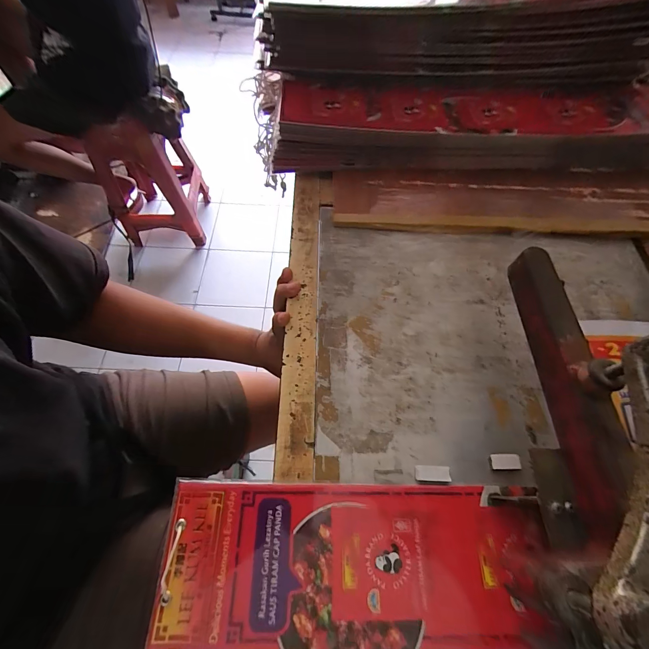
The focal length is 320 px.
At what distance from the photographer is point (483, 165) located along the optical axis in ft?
1.46

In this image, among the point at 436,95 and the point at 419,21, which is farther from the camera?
the point at 436,95

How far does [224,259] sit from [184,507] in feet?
4.76

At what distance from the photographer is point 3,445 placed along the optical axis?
25.7 centimetres

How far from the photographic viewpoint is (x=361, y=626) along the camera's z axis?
0.750 ft

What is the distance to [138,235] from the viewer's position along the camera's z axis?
149.1cm

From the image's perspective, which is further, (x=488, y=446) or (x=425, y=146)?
(x=425, y=146)

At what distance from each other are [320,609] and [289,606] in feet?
0.07

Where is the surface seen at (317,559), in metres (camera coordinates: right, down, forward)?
(-0.006, 0.181, 0.246)

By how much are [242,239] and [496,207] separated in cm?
137.4

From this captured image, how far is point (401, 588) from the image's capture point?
0.785 feet

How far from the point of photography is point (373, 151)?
1.389ft

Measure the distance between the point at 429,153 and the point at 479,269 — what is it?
0.18 metres

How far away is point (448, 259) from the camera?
0.39m

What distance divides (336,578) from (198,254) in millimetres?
1567

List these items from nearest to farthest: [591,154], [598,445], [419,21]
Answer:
[598,445], [419,21], [591,154]

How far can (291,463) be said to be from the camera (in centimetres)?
28.4

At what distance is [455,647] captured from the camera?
0.23m

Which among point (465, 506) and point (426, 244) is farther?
point (426, 244)

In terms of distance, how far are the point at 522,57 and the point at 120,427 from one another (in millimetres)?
783

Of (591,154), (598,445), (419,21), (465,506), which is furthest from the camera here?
(591,154)

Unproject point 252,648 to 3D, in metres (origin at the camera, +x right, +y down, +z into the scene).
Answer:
(-0.050, 0.224, 0.220)

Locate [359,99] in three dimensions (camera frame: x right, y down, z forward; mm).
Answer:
(49, -309, 437)
